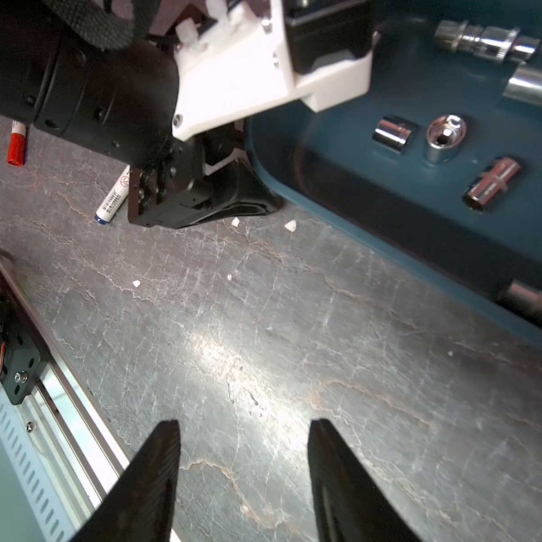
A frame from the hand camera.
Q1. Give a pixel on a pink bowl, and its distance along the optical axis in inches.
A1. I don't see any pink bowl in this image.

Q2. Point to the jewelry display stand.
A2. I can't tell, because I don't see any jewelry display stand.

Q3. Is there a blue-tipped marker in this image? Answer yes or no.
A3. yes

